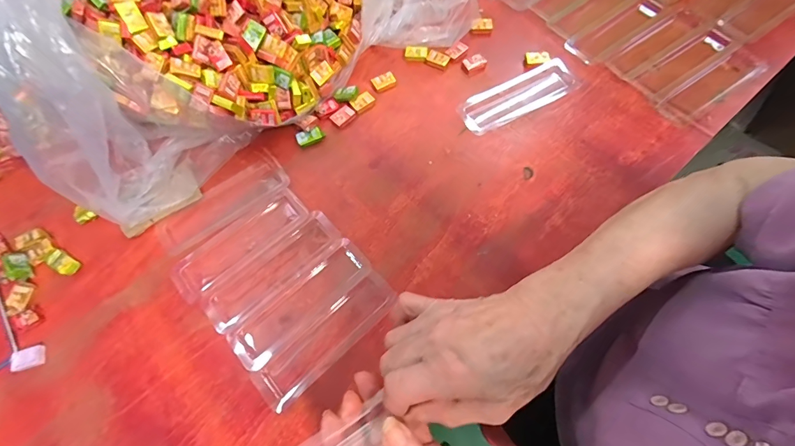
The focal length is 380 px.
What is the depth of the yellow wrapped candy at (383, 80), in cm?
43.7
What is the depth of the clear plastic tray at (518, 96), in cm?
41.4
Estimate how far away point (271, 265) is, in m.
0.356
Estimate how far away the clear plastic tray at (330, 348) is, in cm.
33.7
